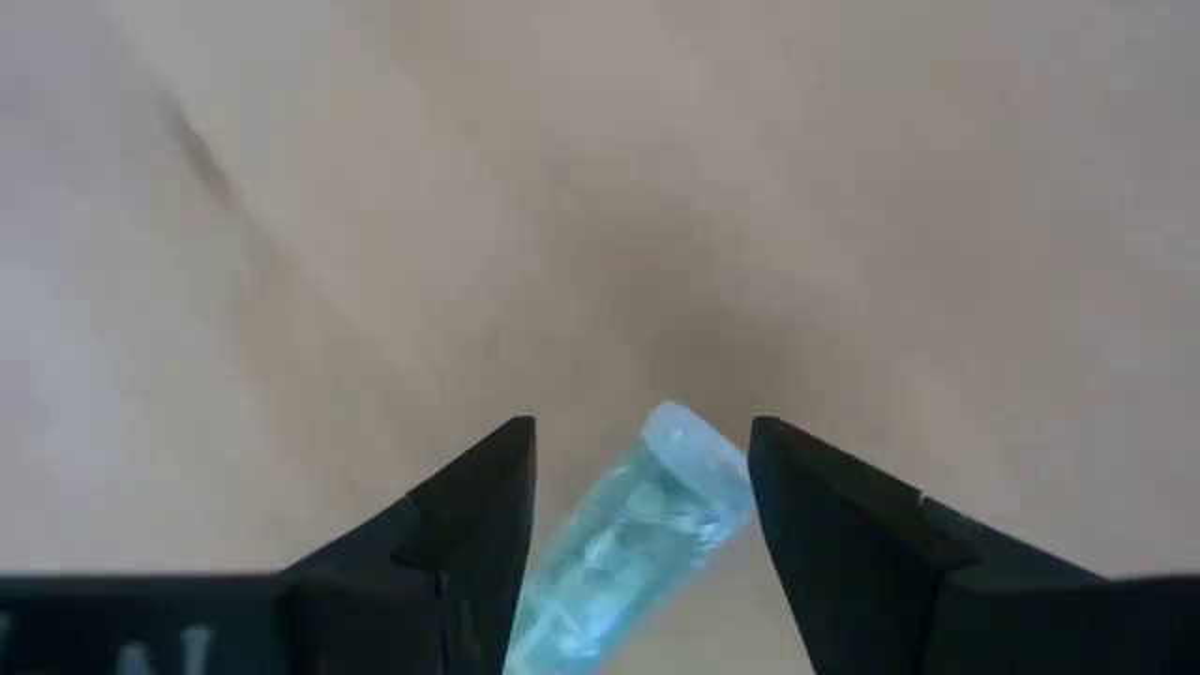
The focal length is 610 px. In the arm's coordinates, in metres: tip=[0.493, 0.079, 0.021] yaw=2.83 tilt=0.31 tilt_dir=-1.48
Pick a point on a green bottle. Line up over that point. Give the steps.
Green bottle: at (629, 535)
Where the gripper would land: (664, 408)
Error right in the image ≈ -0.007 m
Error up in the image ≈ -0.026 m
Image right, in the arm's axes = (cos(yaw), sin(yaw)) = (cos(2.83), sin(2.83)) = (-0.952, 0.307)
Image up, in the arm's axes = (-sin(yaw), cos(yaw)) = (-0.307, -0.952)
Move = error right · image right + error up · image up = -0.007 · (-0.952, 0.307) + (-0.026) · (-0.307, -0.952) = (0.015, 0.023) m
New position = tip + move = (0.493, 0.079) + (0.015, 0.023) = (0.508, 0.102) m
Distance to move = √(0.015² + 0.023²) = 0.027 m
Lined up before moving (within 0.02 m)? 0.027 ≥ 0.02, so no
